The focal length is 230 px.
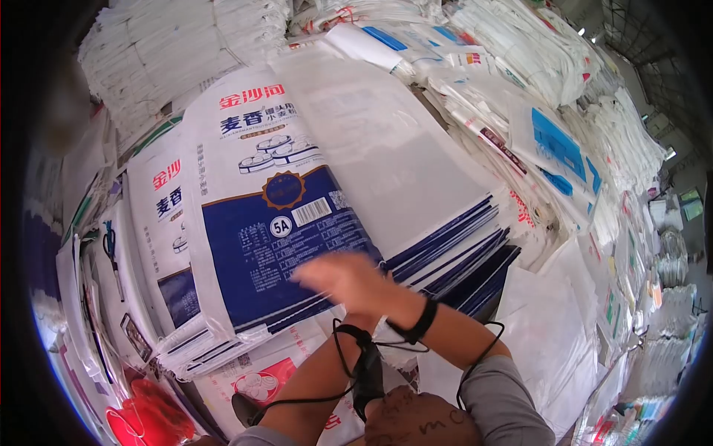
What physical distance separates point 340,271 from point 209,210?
34.3 centimetres

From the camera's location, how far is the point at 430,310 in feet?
1.11

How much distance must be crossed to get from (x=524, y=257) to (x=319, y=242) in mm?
784

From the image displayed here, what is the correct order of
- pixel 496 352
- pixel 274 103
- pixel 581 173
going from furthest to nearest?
pixel 581 173 > pixel 274 103 > pixel 496 352

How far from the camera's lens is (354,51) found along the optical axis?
0.89m

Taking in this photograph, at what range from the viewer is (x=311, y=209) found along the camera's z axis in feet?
1.53

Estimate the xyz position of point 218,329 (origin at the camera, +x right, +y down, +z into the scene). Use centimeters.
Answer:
(-26.5, 18.3, 29.9)

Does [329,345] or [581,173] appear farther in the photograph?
[581,173]

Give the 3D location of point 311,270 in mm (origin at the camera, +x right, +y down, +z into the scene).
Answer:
(-86, 68, 314)

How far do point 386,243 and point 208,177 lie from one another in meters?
0.45

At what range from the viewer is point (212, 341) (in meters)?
0.39

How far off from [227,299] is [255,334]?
4.03 inches

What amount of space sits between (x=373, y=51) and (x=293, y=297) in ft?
3.52

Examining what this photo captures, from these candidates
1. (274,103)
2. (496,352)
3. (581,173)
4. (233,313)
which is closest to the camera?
(496,352)

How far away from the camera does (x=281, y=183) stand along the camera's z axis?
0.48 metres

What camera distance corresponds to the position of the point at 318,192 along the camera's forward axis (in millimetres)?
488

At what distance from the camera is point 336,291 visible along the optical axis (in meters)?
0.31

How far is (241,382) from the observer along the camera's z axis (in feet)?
1.54

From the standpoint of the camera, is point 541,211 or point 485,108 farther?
point 541,211

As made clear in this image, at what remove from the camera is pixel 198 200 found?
0.40 meters

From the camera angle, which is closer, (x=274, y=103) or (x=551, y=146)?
(x=274, y=103)

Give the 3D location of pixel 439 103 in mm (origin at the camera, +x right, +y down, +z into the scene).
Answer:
(305, -539, 897)

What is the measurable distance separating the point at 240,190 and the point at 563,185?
3.665 feet
